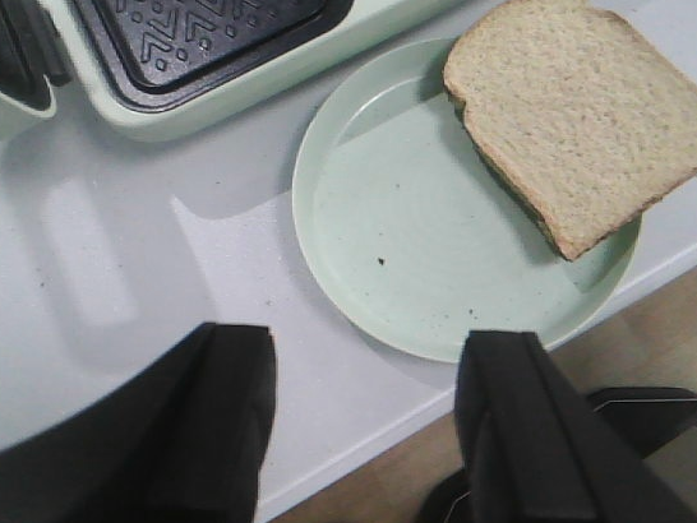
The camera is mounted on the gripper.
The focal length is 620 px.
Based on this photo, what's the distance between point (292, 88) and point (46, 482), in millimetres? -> 330 millimetres
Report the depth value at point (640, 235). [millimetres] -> 317 millimetres
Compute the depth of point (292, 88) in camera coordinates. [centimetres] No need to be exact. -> 37 centimetres
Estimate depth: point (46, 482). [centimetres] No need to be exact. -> 7 centimetres
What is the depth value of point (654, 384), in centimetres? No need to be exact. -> 105 centimetres
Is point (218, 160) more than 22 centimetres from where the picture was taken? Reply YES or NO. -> YES
